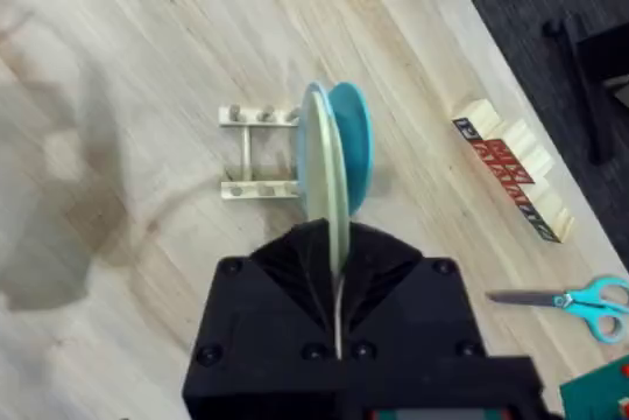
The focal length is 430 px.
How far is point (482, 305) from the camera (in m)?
0.48
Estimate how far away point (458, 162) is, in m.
0.46
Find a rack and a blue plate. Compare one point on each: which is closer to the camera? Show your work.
Rack: at (261, 152), depth ≈ 41.2 cm
Blue plate: at (352, 133), depth ≈ 33.9 cm
Compare the depths: 33.9 < 41.2
Closer: blue plate
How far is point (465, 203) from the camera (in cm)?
47.0
